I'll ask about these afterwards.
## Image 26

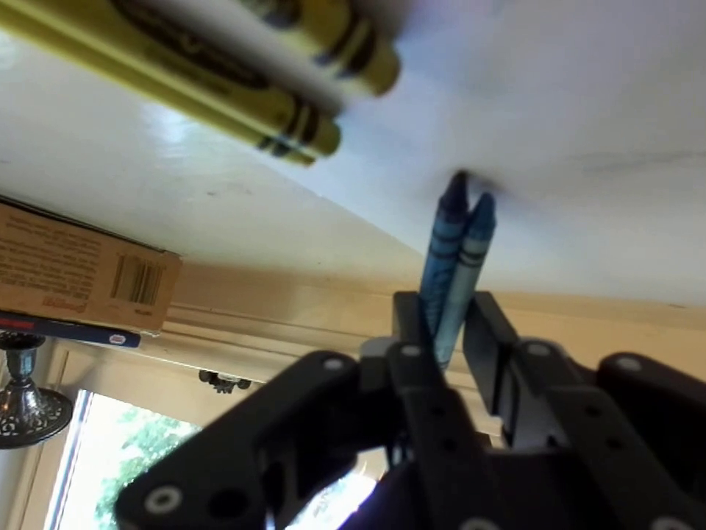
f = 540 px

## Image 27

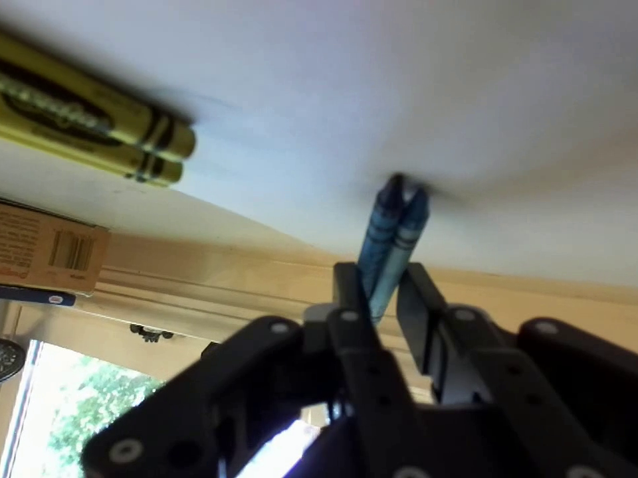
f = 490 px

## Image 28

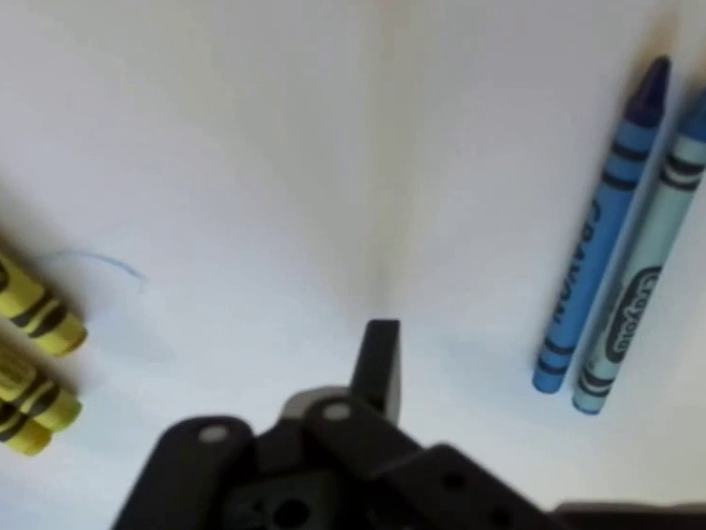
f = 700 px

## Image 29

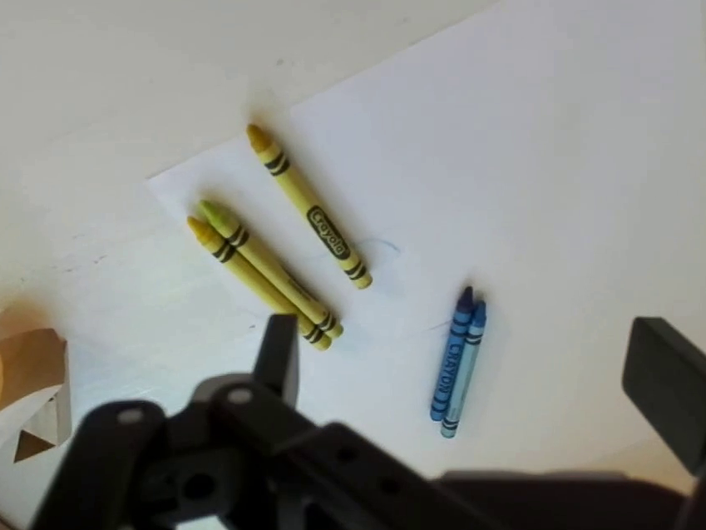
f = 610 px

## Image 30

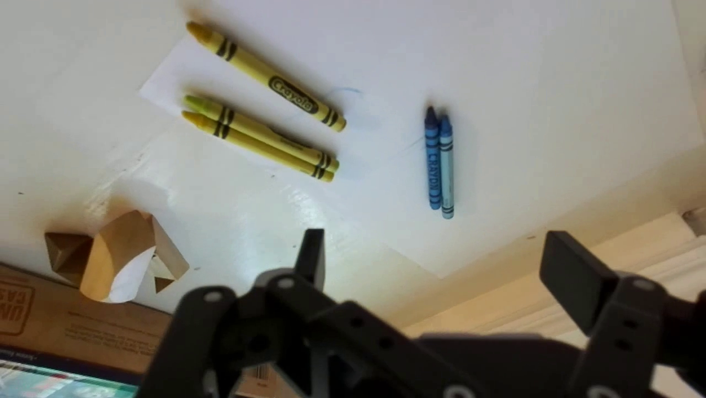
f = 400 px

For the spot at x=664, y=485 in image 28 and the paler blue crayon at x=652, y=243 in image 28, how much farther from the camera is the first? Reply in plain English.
Relative to the camera, the spot at x=664, y=485 in image 28 is deeper than the paler blue crayon at x=652, y=243 in image 28 by 55 millimetres.
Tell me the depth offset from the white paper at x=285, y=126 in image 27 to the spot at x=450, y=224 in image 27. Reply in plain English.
The depth of the spot at x=450, y=224 in image 27 minus the depth of the white paper at x=285, y=126 in image 27 comes out to 67 millimetres.
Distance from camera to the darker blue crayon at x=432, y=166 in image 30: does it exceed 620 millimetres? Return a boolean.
false
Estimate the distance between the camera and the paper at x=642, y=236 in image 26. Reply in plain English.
The range from the camera to the paper at x=642, y=236 in image 26 is 149 millimetres.
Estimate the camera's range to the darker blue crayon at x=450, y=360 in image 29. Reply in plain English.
Along the camera's viewing axis, the darker blue crayon at x=450, y=360 in image 29 is 303 millimetres out.
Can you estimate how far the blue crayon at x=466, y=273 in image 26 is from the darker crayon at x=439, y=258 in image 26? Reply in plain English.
The darker crayon at x=439, y=258 in image 26 and the blue crayon at x=466, y=273 in image 26 are 10 millimetres apart.
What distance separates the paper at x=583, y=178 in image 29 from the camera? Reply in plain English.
The image puts the paper at x=583, y=178 in image 29 at a depth of 263 millimetres.
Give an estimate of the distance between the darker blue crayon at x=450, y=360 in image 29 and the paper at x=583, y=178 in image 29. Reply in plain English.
The straight-line distance between the darker blue crayon at x=450, y=360 in image 29 and the paper at x=583, y=178 in image 29 is 106 millimetres.
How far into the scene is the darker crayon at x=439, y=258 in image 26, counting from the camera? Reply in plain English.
The darker crayon at x=439, y=258 in image 26 appears at a camera distance of 141 millimetres.
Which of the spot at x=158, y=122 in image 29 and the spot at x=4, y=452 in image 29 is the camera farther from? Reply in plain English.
Between the spot at x=158, y=122 in image 29 and the spot at x=4, y=452 in image 29, the greater distance from the camera belongs to the spot at x=4, y=452 in image 29.
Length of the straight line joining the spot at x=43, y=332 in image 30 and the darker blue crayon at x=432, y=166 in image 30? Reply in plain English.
The estimated distance from the darker blue crayon at x=432, y=166 in image 30 to the spot at x=43, y=332 in image 30 is 281 millimetres.
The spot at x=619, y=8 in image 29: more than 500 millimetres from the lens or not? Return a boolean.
false
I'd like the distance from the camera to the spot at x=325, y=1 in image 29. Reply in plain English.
Relative to the camera, the spot at x=325, y=1 in image 29 sits at a depth of 213 millimetres.
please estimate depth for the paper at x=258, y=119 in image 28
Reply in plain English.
As far as I can tell, the paper at x=258, y=119 in image 28 is 135 millimetres from the camera.
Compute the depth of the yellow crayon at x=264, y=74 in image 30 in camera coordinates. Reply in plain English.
Seen from the camera, the yellow crayon at x=264, y=74 in image 30 lies at a depth of 191 millimetres.
